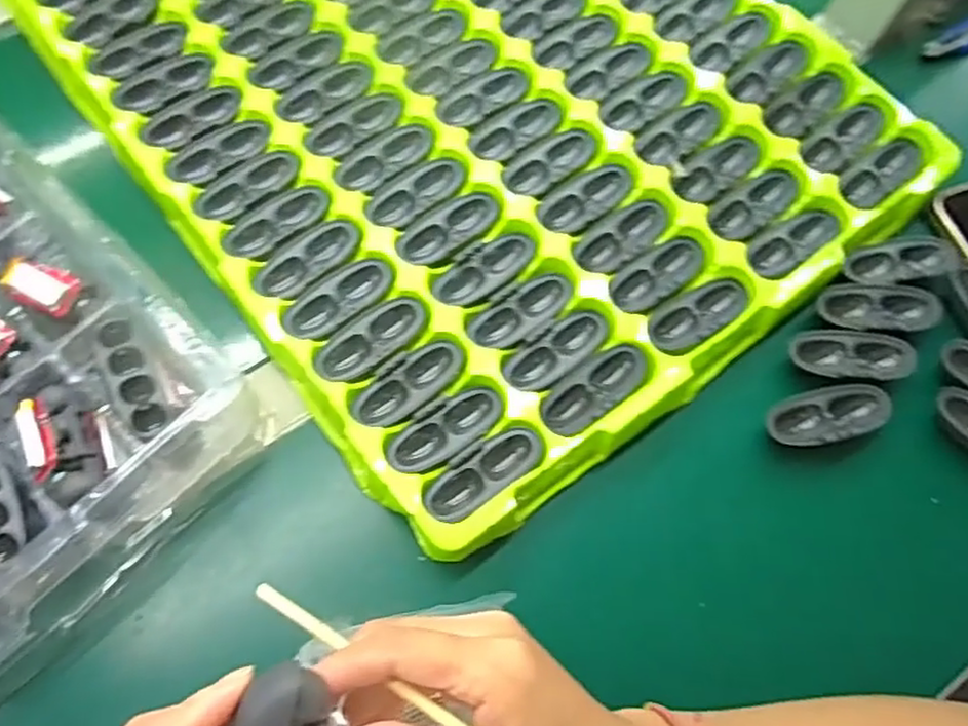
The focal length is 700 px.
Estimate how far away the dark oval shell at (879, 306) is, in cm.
39.6
